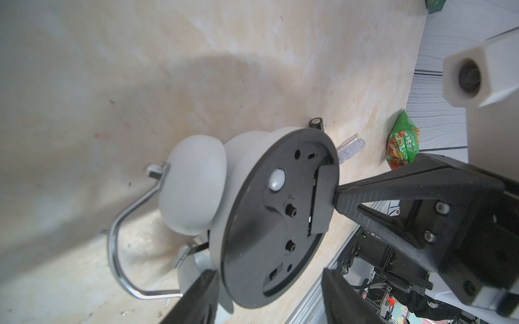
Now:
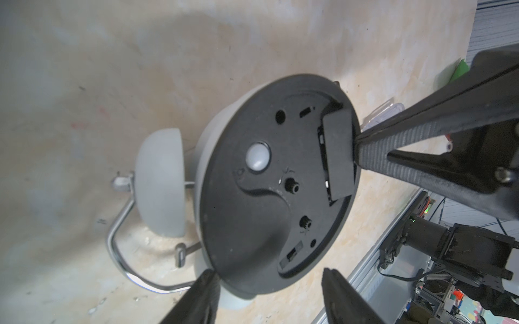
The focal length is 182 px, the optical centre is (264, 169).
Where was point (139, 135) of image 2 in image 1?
[155, 150]
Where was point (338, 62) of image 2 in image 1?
[321, 102]
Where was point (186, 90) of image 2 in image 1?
[203, 112]
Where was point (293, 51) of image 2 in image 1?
[290, 90]
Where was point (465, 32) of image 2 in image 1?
[406, 89]
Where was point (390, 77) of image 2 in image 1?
[356, 117]
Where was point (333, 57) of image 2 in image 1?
[319, 98]
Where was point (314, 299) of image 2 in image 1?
[281, 309]
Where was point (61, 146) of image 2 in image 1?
[80, 155]
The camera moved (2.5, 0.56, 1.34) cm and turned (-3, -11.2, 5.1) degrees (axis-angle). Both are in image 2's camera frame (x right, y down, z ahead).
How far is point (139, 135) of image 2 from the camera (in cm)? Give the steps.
Match in image 1: (155, 150)
Lens distortion: small
With the camera's turn undone = (155, 150) rotated by (3, 11.2, -5.1) degrees = (197, 150)
Parallax in x = 197 − 139 = 58 px
Pixels from centre = 197 − 264 = -67 px
Depth = (focal length × move right − pixels from centre × move ahead) ÷ parallax = (182 × 2.5 − (-67) × 1.34) ÷ 58 = (455 − (-89.78)) ÷ 58 = 544.78 ÷ 58 = 9.4 cm
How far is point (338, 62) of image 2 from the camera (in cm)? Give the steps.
Match in image 1: (321, 102)
Lens distortion: small, but non-square pixels can throw off triangulation
Estimated depth ≈ 16.3 cm
